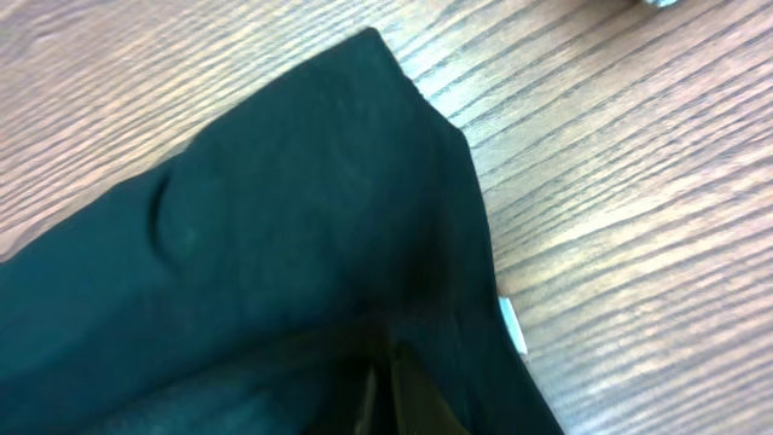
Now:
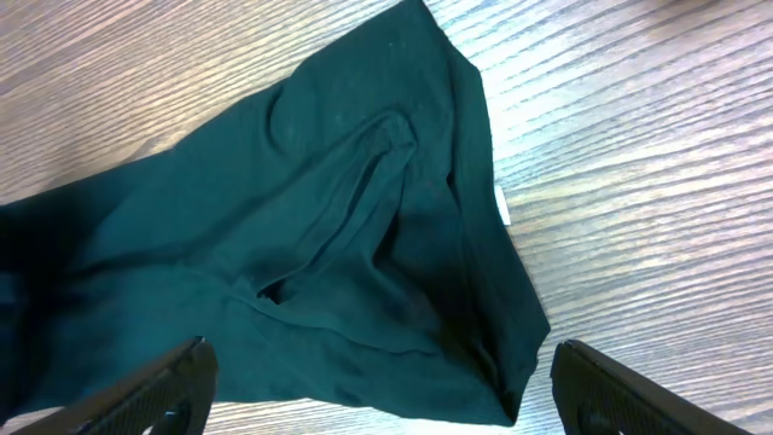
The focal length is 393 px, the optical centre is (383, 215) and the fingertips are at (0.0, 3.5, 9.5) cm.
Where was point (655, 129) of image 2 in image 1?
[613, 187]
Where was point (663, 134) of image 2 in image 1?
[624, 192]
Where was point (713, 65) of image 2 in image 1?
[666, 96]
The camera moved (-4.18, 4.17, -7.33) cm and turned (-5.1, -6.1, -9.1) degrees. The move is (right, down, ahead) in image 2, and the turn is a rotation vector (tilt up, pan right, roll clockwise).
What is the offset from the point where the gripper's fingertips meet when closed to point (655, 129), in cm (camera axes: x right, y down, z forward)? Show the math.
Match in image 1: (613, 187)
Lens distortion: small
With the camera's turn undone = (613, 187) rotated by (5.1, 6.1, 9.1) degrees = (679, 192)
Disparity in y = 192 - 129 = 63 px
Pixels from centre = 192 - 215 = -23 px
Depth = (focal length * move down - pixels from centre * move ahead) / disparity = (393 * 4.17 - (-23) * (-7.33)) / 63 = (1638.81 - 168.59) / 63 = 1470.22 / 63 = 23.3 cm
Right of the camera ≈ 16.3 cm
Down from the camera ≈ -5.2 cm
From the fingertips = (right, down, depth) - fingertips = (16.3, -5.2, 23.3) - (0.0, 3.5, 9.5) = (16.3, -8.7, 13.8) cm
Would closing now pinch that exact spot? no
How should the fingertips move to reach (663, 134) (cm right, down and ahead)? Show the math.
Match in image 1: (624, 192)
Lens distortion: small
With the camera's turn undone = (624, 192) rotated by (5.1, 6.1, 9.1) degrees = (691, 199)
Disparity in y = 199 - 134 = 65 px
Pixels from centre = 199 - 215 = -16 px
Depth = (focal length * move down - pixels from centre * move ahead) / disparity = (393 * 4.17 - (-16) * (-7.33)) / 65 = (1638.81 - 117.28) / 65 = 1521.53 / 65 = 23.4 cm
Right of the camera ≈ 16.9 cm
Down from the camera ≈ -4.9 cm
From the fingertips = (right, down, depth) - fingertips = (16.9, -4.9, 23.4) - (0.0, 3.5, 9.5) = (16.9, -8.4, 13.9) cm
Would closing now pinch that exact spot? no
